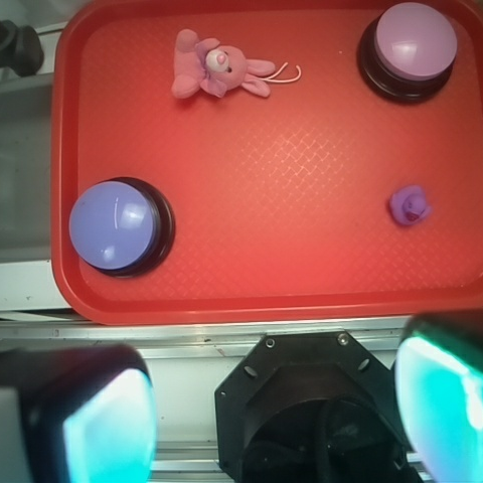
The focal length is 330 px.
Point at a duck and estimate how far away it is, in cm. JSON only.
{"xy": [410, 205], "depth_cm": 30.2}
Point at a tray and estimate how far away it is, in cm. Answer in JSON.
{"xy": [276, 152], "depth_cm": 32.1}
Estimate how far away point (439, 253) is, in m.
0.32
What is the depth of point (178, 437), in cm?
31.4
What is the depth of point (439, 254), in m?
0.32
